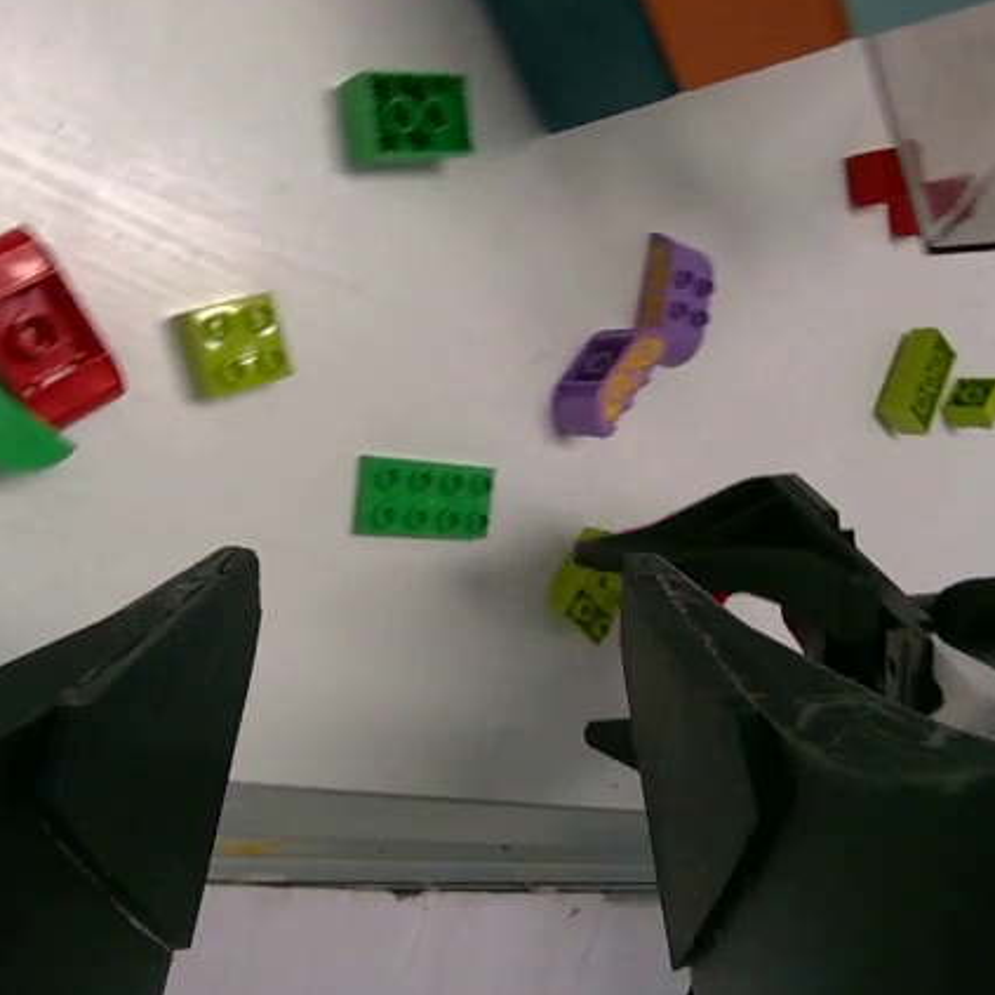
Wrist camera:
Prompt: If a visual-servo error is the yellow-green square seen at (x=234, y=339)'s pixel position minus the green brick seen at (x=405, y=495)'s, does the x part of that error point left or right? Format: JSON
Response: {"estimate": "left"}

Prompt: If the yellow-green square seen at (x=234, y=339) were dragged vertically to the bottom of the photo, would the bottom-left quarter contain it? Format: JSON
Response: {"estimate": "yes"}

Prompt: On a slide of this picture viewed from its reverse side, which way from the purple brick seen at (x=678, y=271) is the green brick seen at (x=405, y=495), right or left? Format: JSON
Response: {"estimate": "right"}

Prompt: Is the purple brick seen at (x=678, y=271) most distant from the right or left edge of the photo? Format: JSON
Response: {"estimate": "left"}

